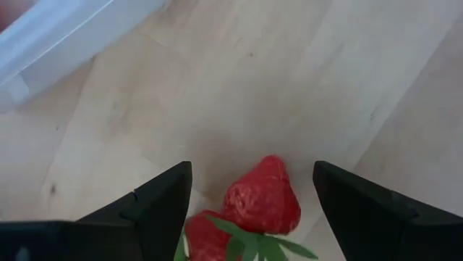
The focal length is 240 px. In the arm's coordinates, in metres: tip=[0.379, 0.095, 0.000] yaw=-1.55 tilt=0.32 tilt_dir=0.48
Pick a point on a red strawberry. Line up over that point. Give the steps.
Red strawberry: pixel (262, 199)
Where the gripper would land: (255, 173)
Error right in the picture ≈ 0.004 m
Error up in the picture ≈ -0.008 m
Picture right, in the arm's axes = (cos(yaw), sin(yaw)) = (cos(-1.55), sin(-1.55)) = (0.021, -1.000)
Picture up, in the arm's axes = (-sin(yaw), cos(yaw)) = (1.000, 0.021)
Move = error right × picture right + error up × picture up = 0.004 × (0.021, -1.000) + (-0.008) × (1.000, 0.021) = (-0.008, -0.004) m
Target = tip + move = (0.379, 0.095) + (-0.008, -0.004) = (0.371, 0.091) m
Distance to move = √((-0.008)² + (-0.004)²) = 0.009 m
Lined up before moving (within 0.02 m)? 0.009 < 0.02, so yes
